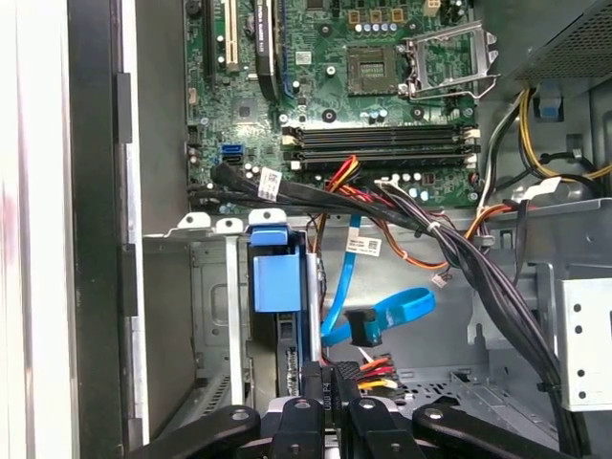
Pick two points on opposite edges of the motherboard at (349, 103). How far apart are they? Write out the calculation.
True span: about 24.3 cm
Opposite edges: (186, 103), (474, 103)
Span in the image = 474 - 186 = 288 px
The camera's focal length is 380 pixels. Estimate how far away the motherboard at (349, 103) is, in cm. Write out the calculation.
Depth = focal length * true span / span in the image = 380 * 24.3 / 288 = 32.1 cm
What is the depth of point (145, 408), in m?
0.16
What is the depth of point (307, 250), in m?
0.19
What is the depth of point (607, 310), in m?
0.17
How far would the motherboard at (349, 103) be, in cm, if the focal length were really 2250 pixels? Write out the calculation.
Depth = focal length * true span / span in the image = 2250 * 24.3 / 288 = 189.8 cm
